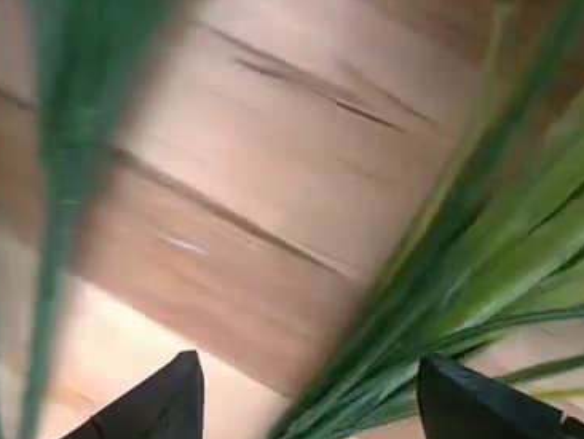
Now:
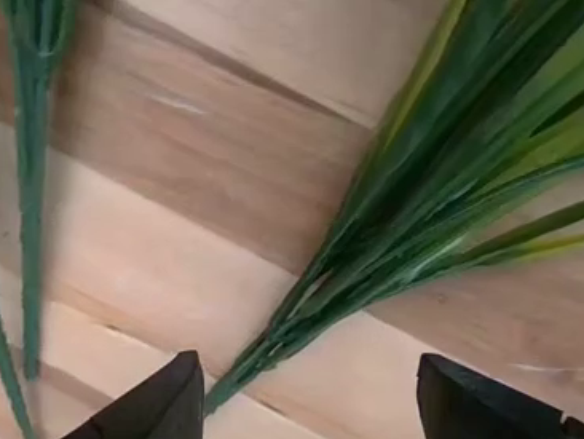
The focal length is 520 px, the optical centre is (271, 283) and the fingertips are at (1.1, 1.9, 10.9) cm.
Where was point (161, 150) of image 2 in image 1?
[166, 280]
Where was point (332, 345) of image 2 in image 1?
out of view
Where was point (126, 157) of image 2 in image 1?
[134, 282]
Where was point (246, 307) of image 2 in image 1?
[242, 423]
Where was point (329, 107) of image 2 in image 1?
[318, 259]
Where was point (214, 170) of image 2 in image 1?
[213, 300]
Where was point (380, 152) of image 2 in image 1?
[375, 294]
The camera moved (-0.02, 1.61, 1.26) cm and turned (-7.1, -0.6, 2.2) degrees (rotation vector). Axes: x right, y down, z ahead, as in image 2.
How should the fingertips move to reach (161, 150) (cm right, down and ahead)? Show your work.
In image 1: (166, 280)
Lens distortion: small
Without the rotation = (166, 280) rotated by (7.1, 0.6, -2.2) degrees = (170, 219)
Parallax in y = 219 - 150 = 69 px
Pixels from centre = 219 - 283 = -64 px
Depth = (focal length * move down - pixels from centre * move ahead) / parallax = (520 * 1.61 - (-64) * 1.26) / 69 = (837.2 - (-80.64)) / 69 = 917.84 / 69 = 13.3 cm
Right of the camera = (x - centre x) * depth / focal length = (161 - 271) * 13.3 / 520 = -2.8 cm
Down from the camera = (y - centre y) * depth / focal length = (150 - 283) * 13.3 / 520 = -3.4 cm
From the fingertips = (right, down, depth) - fingertips = (-2.8, -3.4, 13.3) - (1.1, 1.9, 10.9) = (-3.9, -5.3, 2.4) cm
If I closed now, would that point be between the fingertips? no
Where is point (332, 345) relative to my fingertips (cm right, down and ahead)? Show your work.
In image 1: out of view, so can't triangulate
Depth ~ 15.0 cm
Right of the camera = (x - centre x) * depth / focal length = (332 - 271) * 15.0 / 520 = 1.8 cm
Down from the camera = (y - centre y) * depth / focal length = (345 - 283) * 15.0 / 520 = 1.8 cm
From the fingertips = (right, down, depth) - fingertips = (1.8, 1.8, 15.0) - (1.1, 1.9, 10.9) = (0.7, -0.1, 4.1) cm
If I closed now, would that point be between the fingertips? no
